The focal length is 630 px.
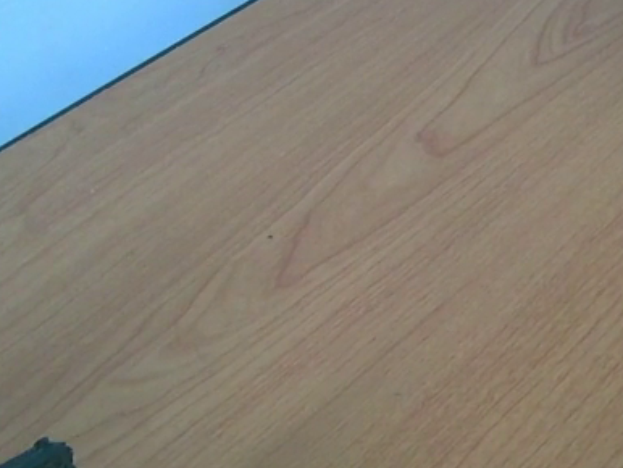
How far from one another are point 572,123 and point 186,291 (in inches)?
8.35

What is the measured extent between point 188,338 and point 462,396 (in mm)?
123

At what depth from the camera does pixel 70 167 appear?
14.89 inches

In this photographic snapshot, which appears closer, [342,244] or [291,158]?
[342,244]

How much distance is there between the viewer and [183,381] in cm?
27.1

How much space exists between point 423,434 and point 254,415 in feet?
0.224

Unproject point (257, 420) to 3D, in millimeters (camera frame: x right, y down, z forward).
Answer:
(-21, 74, 252)

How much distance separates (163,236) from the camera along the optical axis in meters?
0.327

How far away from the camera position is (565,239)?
27.5 cm

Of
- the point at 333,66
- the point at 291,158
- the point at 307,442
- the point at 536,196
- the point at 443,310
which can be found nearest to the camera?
the point at 307,442

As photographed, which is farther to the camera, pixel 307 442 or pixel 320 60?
pixel 320 60

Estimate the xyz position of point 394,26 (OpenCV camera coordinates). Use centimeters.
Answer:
(5.4, -13.2, 40.4)

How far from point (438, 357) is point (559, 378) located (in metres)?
0.048

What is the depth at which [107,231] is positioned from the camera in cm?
33.8

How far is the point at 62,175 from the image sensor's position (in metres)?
0.375

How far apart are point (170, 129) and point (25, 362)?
0.507 feet

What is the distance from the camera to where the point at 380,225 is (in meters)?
0.303

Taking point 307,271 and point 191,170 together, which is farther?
point 191,170

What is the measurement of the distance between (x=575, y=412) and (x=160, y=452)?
161 millimetres

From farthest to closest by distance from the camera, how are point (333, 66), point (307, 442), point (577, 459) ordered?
point (333, 66) > point (307, 442) > point (577, 459)

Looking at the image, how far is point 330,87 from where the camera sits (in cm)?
37.8

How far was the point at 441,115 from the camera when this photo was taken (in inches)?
13.50

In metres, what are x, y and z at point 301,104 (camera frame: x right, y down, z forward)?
(-0.005, -0.076, 0.373)
